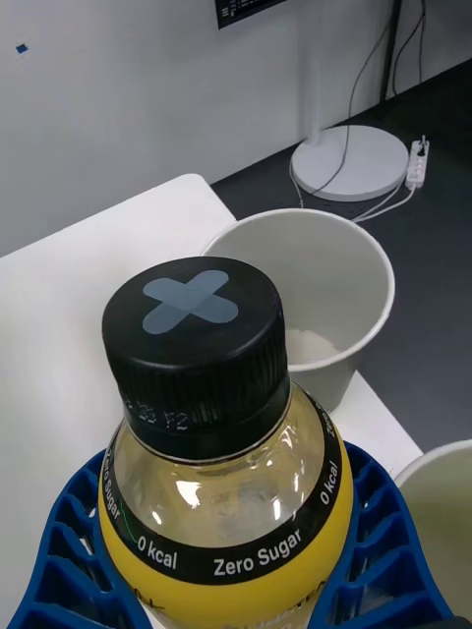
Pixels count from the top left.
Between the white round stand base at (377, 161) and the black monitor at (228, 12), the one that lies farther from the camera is the white round stand base.
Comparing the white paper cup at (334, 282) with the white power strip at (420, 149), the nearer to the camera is the white paper cup.
